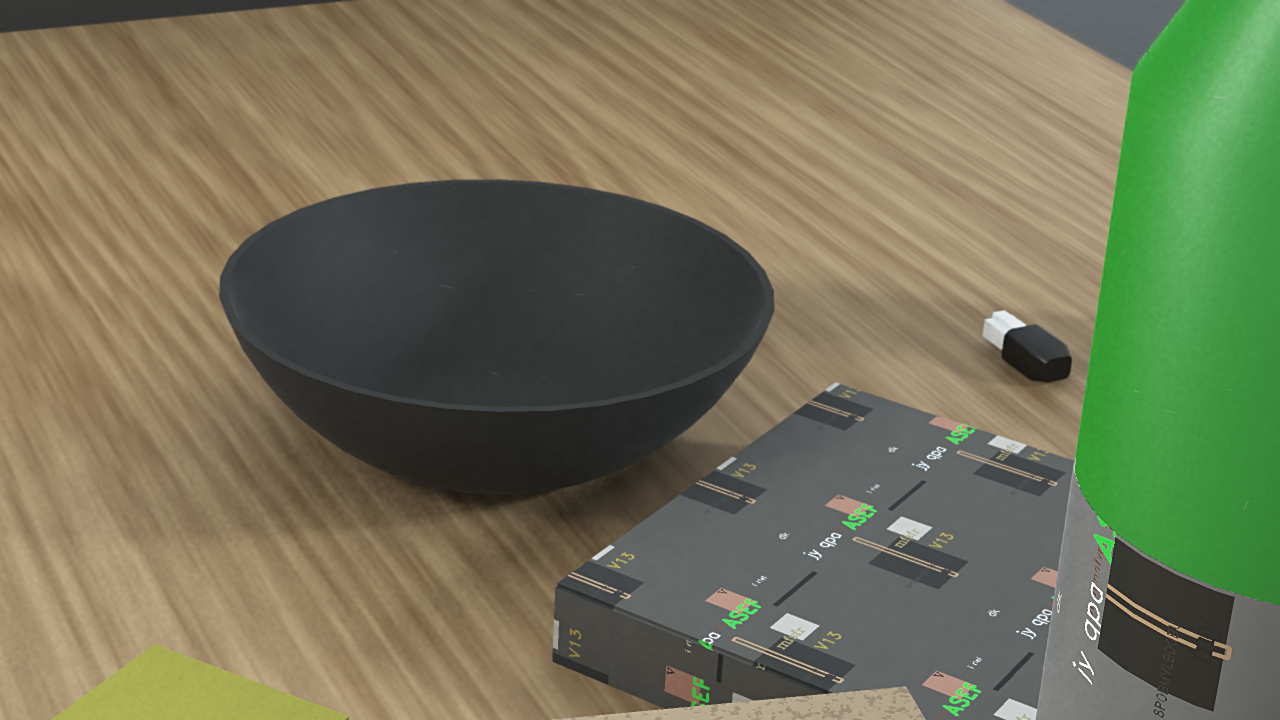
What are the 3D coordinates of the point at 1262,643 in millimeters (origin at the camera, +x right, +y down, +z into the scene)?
(109, 50, 423)

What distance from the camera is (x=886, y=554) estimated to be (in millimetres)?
682

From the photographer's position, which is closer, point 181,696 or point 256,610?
point 181,696

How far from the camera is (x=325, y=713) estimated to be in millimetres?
547

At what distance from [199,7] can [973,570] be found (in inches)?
24.01

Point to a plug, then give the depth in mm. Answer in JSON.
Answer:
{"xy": [1029, 348], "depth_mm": 839}

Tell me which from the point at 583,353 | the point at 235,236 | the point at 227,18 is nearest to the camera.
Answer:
the point at 583,353

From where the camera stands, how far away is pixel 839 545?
26.99 inches

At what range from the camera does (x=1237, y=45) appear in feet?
1.312

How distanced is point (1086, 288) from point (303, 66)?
0.385 metres

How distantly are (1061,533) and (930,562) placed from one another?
0.045m

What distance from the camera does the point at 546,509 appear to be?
0.746 metres

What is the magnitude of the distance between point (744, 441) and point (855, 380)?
63 mm

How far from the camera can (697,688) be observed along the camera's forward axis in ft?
2.109

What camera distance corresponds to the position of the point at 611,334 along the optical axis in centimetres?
82.5

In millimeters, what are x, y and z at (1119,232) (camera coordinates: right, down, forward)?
(86, -23, 429)

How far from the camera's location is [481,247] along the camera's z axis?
84.0 centimetres

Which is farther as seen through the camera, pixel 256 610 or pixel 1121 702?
pixel 256 610
